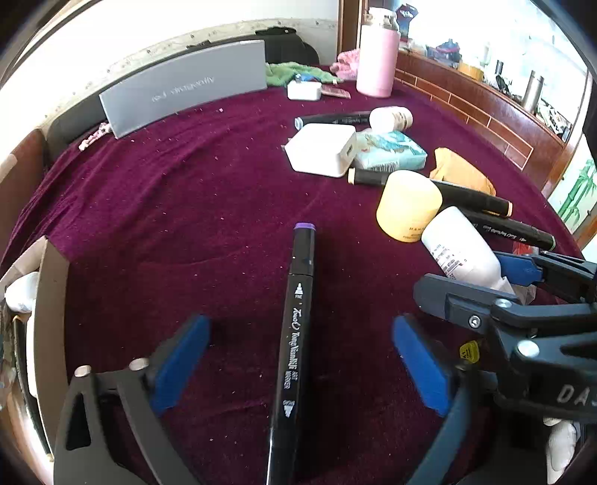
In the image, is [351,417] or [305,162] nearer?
[351,417]

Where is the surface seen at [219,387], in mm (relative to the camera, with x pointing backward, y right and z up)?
(-92, -39, -66)

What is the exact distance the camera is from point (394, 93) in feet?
1.099

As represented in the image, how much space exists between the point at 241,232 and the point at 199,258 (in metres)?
0.032

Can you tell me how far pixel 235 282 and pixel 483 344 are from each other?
156mm

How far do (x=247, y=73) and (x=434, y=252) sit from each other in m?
0.375

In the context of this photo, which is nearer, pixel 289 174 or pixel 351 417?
pixel 351 417

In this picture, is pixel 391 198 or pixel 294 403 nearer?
pixel 294 403

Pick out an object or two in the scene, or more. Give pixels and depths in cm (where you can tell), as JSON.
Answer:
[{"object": "maroon-clothed counter", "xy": [186, 194], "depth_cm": 16.8}, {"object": "purple-capped marker", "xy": [298, 317], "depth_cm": 9.8}, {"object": "wall", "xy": [149, 26]}]

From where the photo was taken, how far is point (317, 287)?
0.124 m

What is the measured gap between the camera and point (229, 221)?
0.151 meters

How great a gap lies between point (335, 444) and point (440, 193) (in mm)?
156

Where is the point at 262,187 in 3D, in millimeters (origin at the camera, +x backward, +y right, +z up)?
(-171, -28, 50)

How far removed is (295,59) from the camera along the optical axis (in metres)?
1.016

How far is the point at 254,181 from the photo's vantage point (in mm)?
175

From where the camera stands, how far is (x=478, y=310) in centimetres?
6.4

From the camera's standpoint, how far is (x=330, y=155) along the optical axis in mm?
155

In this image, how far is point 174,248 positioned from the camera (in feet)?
0.453
